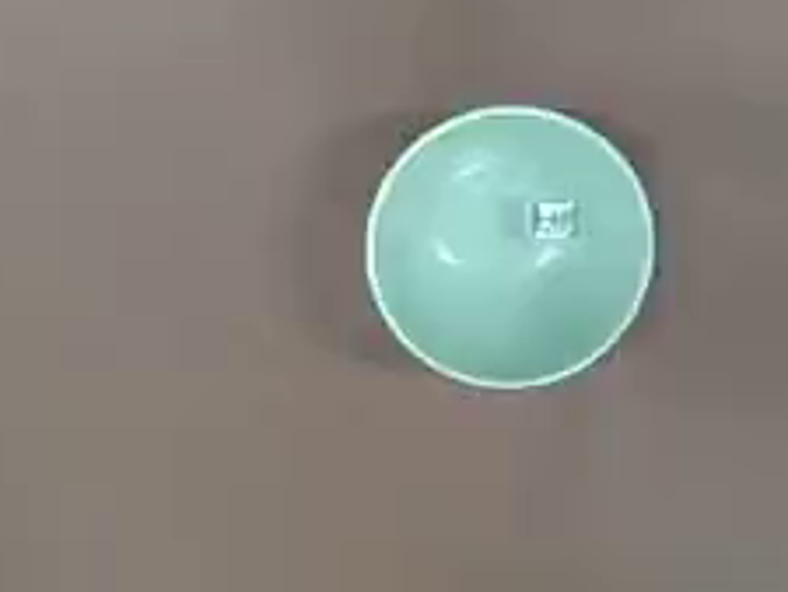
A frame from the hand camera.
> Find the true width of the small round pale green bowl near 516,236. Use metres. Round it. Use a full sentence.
The width across the small round pale green bowl near 516,236 works out to 0.12m.
